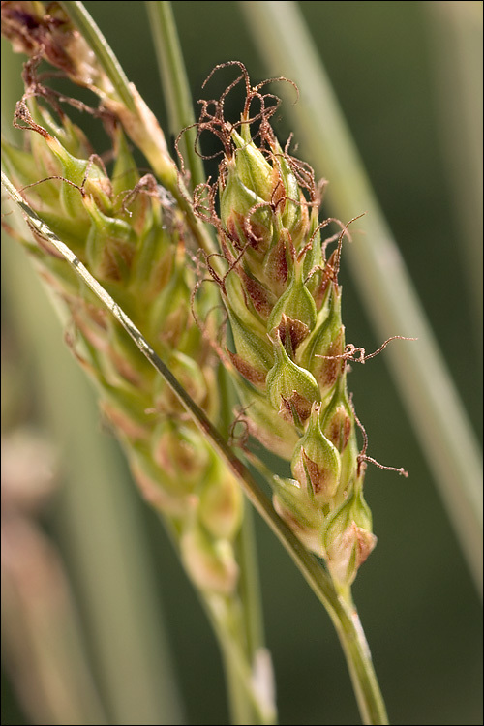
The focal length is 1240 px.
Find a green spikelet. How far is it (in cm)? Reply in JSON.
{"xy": [289, 341], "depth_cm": 4.5}
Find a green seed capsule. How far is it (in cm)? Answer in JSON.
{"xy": [348, 537], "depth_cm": 4.6}
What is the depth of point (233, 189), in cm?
4.5
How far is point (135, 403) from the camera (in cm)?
5.6
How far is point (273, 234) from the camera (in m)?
0.04
